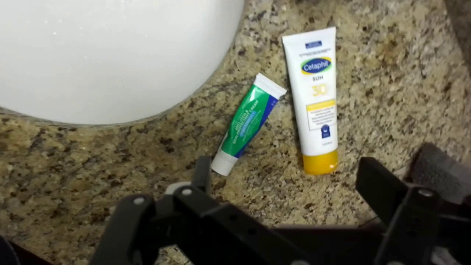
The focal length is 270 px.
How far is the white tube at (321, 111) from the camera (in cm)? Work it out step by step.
True span ≈ 15.9 cm
Endpoints: (308, 32), (332, 171)
Span in the image = √((332 - 308)² + (171 - 32)²) = 141 px
Depth = focal length · true span / span in the image = 270 · 15.9 / 141 = 30.4 cm
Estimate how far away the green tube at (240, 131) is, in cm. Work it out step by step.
True span ≈ 11.5 cm
Endpoints: (215, 171), (272, 81)
Span in the image = √((272 - 215)² + (171 - 81)²) = 107 px
Depth = focal length · true span / span in the image = 270 · 11.5 / 107 = 29.0 cm
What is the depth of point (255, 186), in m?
0.342
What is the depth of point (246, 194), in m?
0.343
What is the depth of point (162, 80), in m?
0.279
